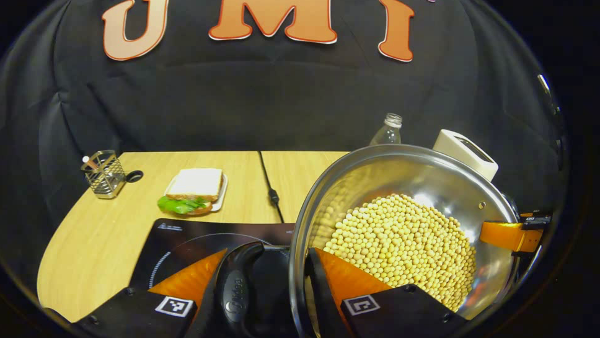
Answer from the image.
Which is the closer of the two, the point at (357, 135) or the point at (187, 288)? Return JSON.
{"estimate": "point at (187, 288)"}

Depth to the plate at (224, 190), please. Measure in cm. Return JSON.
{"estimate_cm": 40.7}

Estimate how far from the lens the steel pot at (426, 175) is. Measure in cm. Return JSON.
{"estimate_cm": 21.5}

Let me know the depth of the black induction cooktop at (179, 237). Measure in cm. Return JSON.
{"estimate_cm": 24.4}

